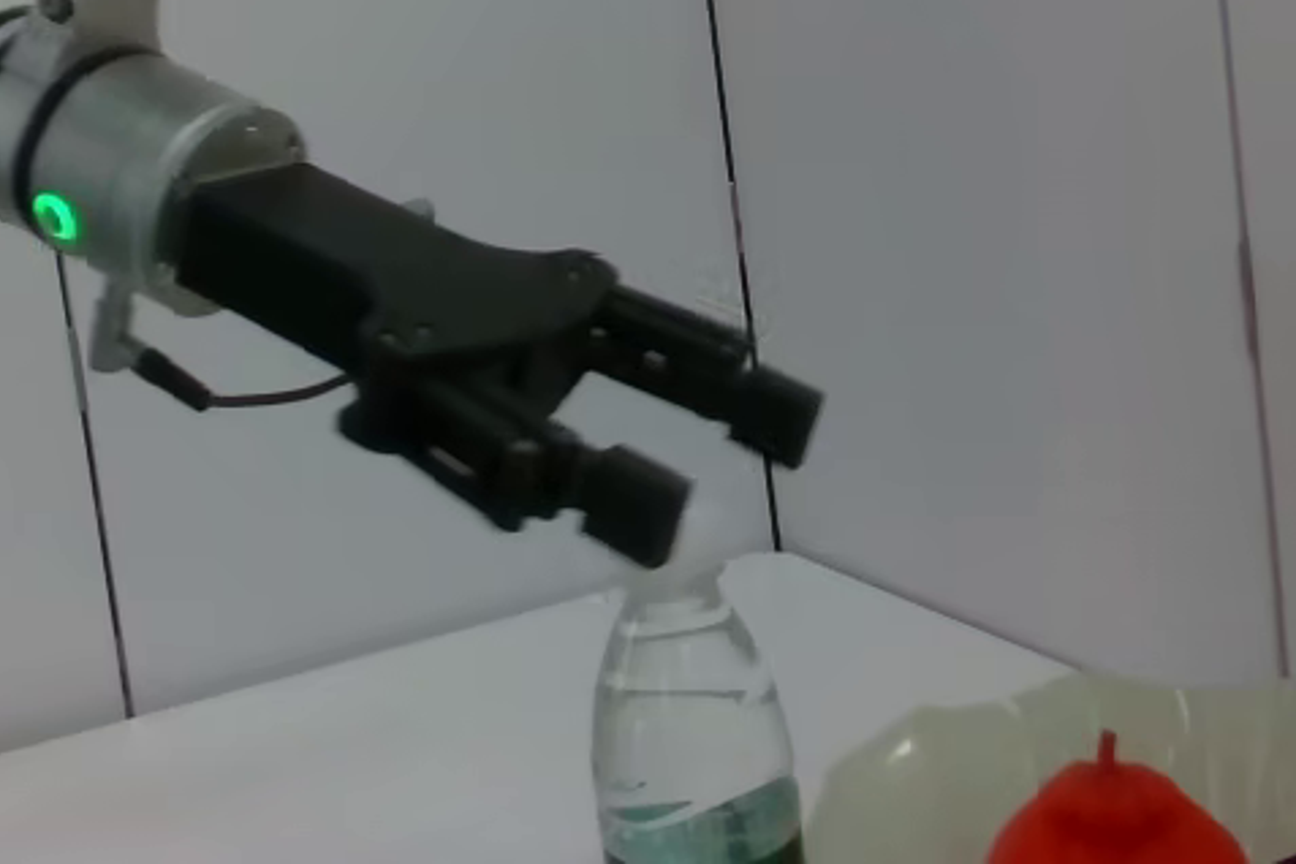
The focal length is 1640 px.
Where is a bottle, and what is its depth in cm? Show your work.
Pixel: (694, 753)
Edge pixels: (596, 727), (780, 713)
Size in the image = sqrt((780 - 596)**2 + (727 - 713)**2) = 185 px
Actual size ~ 5.4 cm
Distance from the camera = focal length * actual size / size in the image = 1640 * 5.4 / 185 = 47.9 cm
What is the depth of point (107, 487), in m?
0.89
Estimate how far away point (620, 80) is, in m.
0.99
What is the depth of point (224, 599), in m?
0.92
